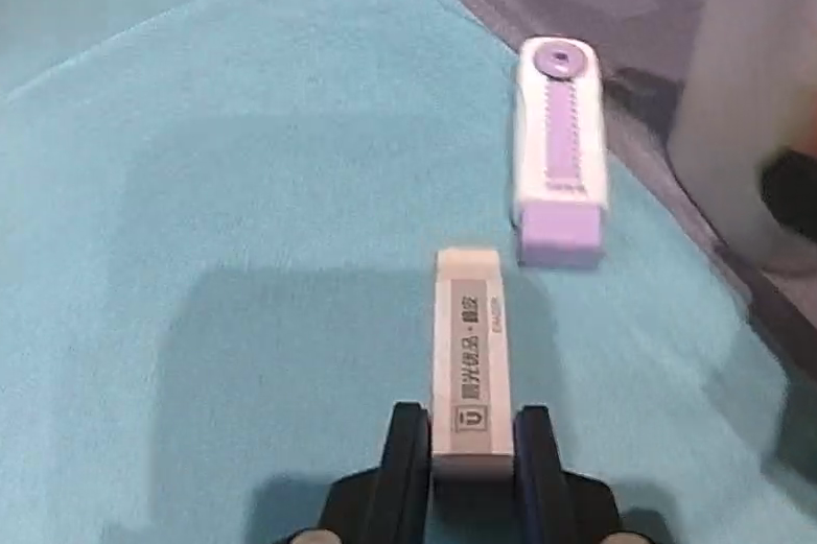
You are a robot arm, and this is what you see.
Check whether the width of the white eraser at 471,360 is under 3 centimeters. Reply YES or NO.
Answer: YES
